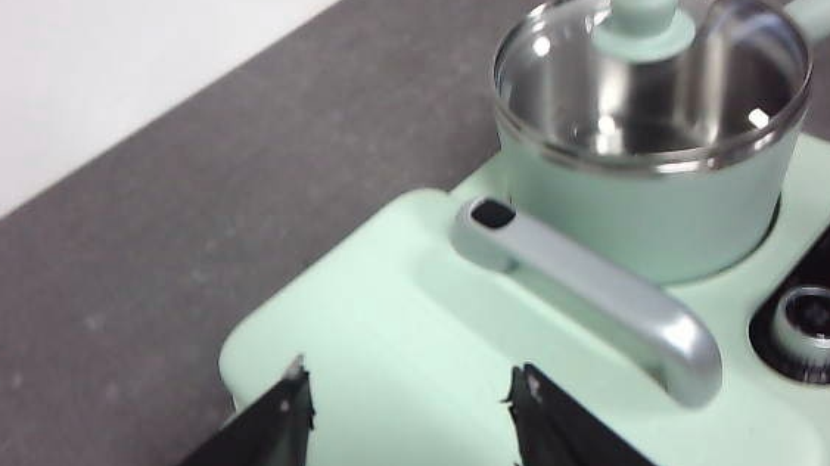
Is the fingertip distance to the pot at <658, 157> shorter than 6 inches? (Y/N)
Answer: N.
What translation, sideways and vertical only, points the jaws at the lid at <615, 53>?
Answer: 4.0 inches right, then 1.4 inches up.
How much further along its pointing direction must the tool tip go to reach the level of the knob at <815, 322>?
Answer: 6.3 inches.
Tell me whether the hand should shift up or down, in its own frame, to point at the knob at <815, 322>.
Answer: Down.
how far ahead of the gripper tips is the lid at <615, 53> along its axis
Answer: 8.9 inches.
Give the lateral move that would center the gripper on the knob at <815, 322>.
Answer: 7.3 inches right.
